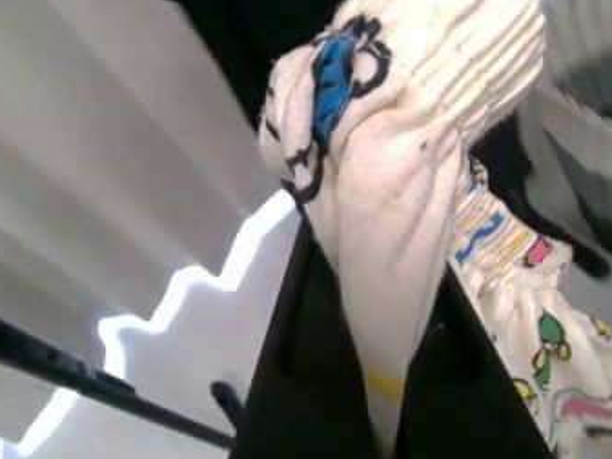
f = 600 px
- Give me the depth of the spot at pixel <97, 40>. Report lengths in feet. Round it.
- Roughly 3 ft
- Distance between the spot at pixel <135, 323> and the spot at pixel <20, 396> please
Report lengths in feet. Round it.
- Roughly 1 ft
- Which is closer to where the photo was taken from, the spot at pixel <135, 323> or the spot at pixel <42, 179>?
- The spot at pixel <42, 179>
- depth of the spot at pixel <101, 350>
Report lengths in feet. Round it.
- Roughly 5 ft
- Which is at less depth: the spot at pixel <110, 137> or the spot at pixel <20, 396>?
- The spot at pixel <110, 137>
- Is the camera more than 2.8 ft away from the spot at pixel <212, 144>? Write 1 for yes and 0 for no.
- 1
